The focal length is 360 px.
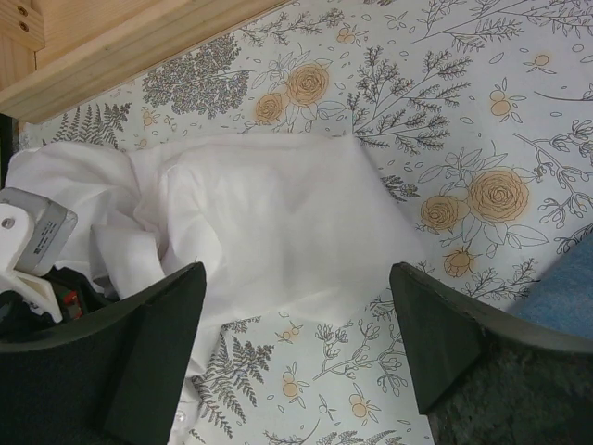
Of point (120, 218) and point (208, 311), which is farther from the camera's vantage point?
point (120, 218)

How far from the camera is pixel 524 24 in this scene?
26.4cm

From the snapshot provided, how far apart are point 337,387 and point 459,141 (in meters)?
0.211

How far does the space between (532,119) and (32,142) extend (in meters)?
0.530

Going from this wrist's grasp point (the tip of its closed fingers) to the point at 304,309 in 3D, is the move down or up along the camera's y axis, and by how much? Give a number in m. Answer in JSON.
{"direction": "down", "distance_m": 0.048}

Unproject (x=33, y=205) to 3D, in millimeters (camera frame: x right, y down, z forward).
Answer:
(-150, -12, 202)

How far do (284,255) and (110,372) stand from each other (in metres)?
0.225

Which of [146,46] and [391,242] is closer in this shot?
[391,242]

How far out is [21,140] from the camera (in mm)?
451

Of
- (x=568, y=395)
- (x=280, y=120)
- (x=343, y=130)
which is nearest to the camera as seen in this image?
(x=568, y=395)

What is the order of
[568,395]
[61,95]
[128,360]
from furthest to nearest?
[61,95] > [128,360] > [568,395]

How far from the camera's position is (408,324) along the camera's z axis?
0.419 feet

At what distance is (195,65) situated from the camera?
1.205 ft

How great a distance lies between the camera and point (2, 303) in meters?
0.212

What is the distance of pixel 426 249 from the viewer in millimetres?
271

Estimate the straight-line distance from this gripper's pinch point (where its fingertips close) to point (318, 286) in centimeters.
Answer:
14.2

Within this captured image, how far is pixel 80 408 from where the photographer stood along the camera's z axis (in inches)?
2.62

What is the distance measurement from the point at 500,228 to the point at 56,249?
11.66 inches

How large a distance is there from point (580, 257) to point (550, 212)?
0.036m

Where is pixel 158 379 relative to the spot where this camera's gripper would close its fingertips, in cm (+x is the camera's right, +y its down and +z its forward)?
(-3.9, 2.4, -4.8)

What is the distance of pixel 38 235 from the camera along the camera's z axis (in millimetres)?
206

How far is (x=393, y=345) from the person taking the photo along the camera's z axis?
0.272 metres

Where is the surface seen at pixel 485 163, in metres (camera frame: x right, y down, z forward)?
(0.135, -0.046, 0.263)

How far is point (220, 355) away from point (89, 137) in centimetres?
28.9

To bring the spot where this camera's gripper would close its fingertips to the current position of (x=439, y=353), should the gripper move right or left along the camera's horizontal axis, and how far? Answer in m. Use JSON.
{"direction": "right", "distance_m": 0.039}

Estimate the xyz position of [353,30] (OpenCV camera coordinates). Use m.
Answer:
(0.046, -0.170, 0.312)

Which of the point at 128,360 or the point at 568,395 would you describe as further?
the point at 128,360
